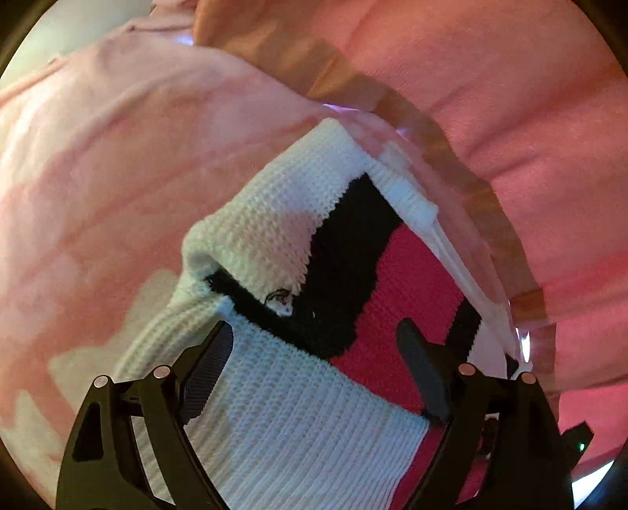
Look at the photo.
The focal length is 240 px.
How far away from the viewer does the surface at (265, 419) sit? A rough figure will do.
0.11m

How far away from the viewer does the surface at (340, 186) sit? A rough figure will do.
0.16m

How far away from the viewer does the surface at (355, 381) sit? A rough figure will do.
0.14m

How far away from the viewer does the surface at (125, 318) sit? A rough figure will do.
0.10m

How far away from the viewer does the surface at (197, 254) sit? A rough figure will do.
0.10m

